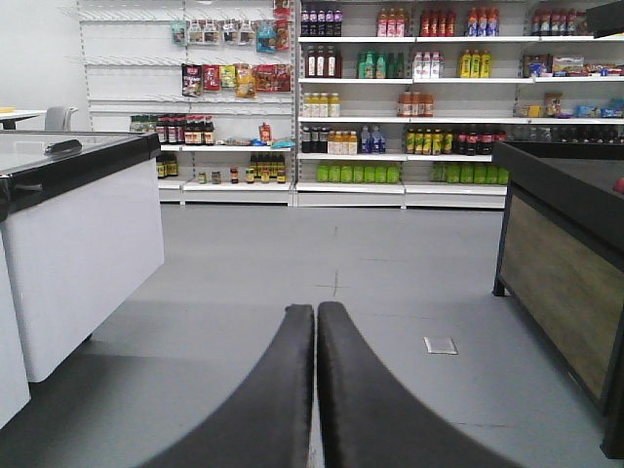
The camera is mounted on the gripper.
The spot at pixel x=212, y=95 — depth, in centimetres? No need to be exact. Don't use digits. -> four hundred fifteen centimetres
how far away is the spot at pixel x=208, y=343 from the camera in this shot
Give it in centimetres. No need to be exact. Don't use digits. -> one hundred ninety-six centimetres
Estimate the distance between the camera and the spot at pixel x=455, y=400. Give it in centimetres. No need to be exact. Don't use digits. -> one hundred fifty-six centimetres
